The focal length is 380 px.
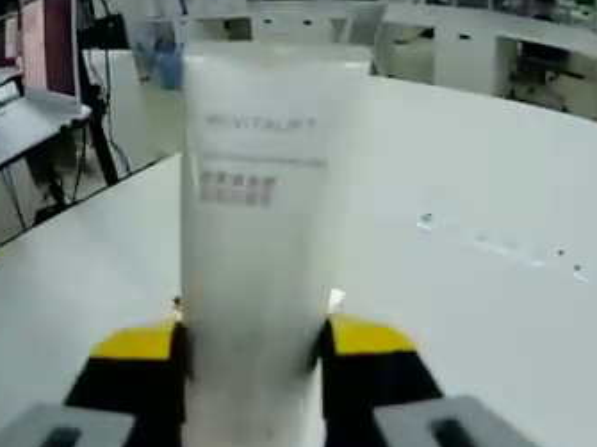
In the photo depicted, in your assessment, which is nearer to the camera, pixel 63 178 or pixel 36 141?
pixel 36 141

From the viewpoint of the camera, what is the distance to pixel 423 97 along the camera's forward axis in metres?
0.878

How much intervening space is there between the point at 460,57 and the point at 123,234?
2113 millimetres

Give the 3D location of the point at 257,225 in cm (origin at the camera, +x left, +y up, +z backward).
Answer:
(1.1, -0.1, -10.1)

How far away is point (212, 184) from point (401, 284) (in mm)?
347

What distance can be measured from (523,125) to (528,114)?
0.278 ft

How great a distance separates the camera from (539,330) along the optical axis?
12.76 inches

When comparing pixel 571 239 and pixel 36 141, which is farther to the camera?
pixel 36 141

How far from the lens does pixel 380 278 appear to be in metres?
0.417

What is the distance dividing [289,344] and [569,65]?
342.9 centimetres

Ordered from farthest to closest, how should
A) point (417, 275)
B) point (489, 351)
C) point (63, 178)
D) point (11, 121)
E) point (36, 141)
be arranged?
point (63, 178)
point (11, 121)
point (36, 141)
point (417, 275)
point (489, 351)

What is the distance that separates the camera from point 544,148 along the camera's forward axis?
0.618 metres

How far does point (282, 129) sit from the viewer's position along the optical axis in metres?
0.096

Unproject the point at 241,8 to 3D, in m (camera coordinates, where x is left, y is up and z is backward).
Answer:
(0.501, 1.984, -3.014)

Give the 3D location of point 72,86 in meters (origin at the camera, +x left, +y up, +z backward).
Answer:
(0.400, 0.231, -0.540)

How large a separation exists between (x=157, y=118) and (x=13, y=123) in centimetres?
250.6

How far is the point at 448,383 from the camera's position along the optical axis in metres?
0.302

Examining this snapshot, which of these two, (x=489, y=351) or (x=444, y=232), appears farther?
(x=444, y=232)

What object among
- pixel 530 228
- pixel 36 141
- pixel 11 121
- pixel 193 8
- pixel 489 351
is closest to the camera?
pixel 489 351

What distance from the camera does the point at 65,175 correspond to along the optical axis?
1.858m

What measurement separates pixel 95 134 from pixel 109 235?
1.281 feet

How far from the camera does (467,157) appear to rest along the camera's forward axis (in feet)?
2.013

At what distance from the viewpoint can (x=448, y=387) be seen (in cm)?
29.9
